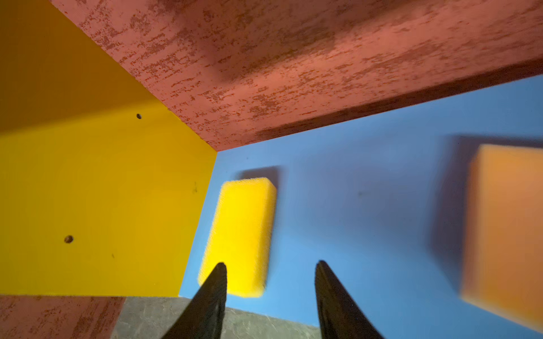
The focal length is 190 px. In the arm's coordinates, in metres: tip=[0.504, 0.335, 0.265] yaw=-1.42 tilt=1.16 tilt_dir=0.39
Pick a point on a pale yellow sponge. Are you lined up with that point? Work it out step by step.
Pale yellow sponge: pixel (240, 236)
Where the gripper would land if lowered straight down: (321, 289)
Offset right in the picture: about -0.070 m
Offset up in the picture: about 0.046 m
Picture right, in the arm's axes = (cos(yaw), sin(yaw)) = (cos(-1.42), sin(-1.42)) = (0.150, -0.989)
Picture up, in the arm's axes = (-sin(yaw), cos(yaw)) = (0.989, 0.150)
Move = offset right * picture right + offset up * picture up = -0.070 * (0.150, -0.989) + 0.046 * (0.989, 0.150) = (0.035, 0.076) m
Target = tip + move = (0.504, 0.335) + (0.035, 0.076) = (0.539, 0.411) m
Length of the move = sqrt(0.035^2 + 0.076^2) = 0.084 m
Lined up (within 0.02 m)? 0.084 >= 0.02, so no
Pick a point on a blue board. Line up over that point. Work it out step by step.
Blue board: pixel (368, 178)
Where the gripper would land if lowered straight down: (321, 289)
Offset right in the picture: about 0.064 m
Offset up in the picture: about 0.086 m
Picture right, in the arm's axes = (cos(yaw), sin(yaw)) = (cos(-1.42), sin(-1.42)) = (0.150, -0.989)
Picture up, in the arm's axes = (-sin(yaw), cos(yaw)) = (0.989, 0.150)
Move = offset right * picture right + offset up * picture up = 0.064 * (0.150, -0.989) + 0.086 * (0.989, 0.150) = (0.095, -0.050) m
Target = tip + move = (0.504, 0.335) + (0.095, -0.050) = (0.599, 0.285) m
Length of the move = sqrt(0.095^2 + (-0.050)^2) = 0.107 m
Lined up before the move (within 0.02 m)? 0.107 >= 0.02, so no
